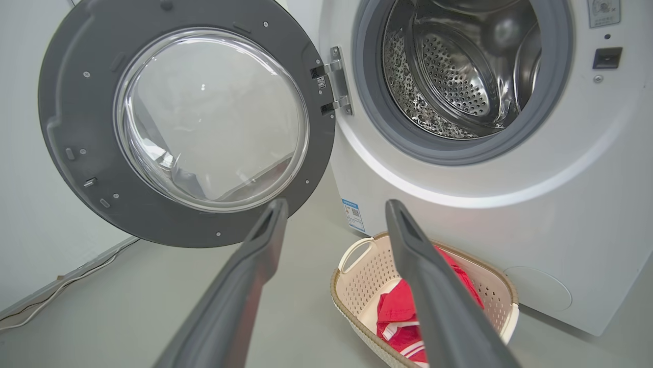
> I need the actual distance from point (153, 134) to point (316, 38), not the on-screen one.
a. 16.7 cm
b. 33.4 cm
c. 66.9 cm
b
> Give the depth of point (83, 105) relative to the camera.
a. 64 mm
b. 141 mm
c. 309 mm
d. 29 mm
c
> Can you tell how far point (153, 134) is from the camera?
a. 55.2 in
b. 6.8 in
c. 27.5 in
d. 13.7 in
d
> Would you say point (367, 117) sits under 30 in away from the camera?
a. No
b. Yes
b
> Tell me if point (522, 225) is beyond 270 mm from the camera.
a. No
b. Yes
b
